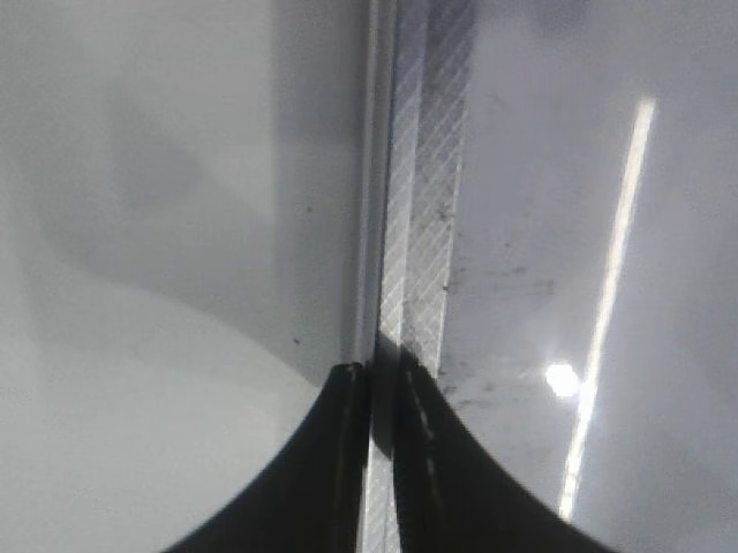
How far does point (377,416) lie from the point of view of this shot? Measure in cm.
12.3 centimeters.
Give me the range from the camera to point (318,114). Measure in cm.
11.0 centimeters.
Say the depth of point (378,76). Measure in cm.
10.6 centimeters.
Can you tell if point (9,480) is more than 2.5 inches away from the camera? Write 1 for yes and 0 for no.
1
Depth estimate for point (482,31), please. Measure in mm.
104 millimeters.
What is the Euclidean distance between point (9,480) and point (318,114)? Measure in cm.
9.8 centimeters.
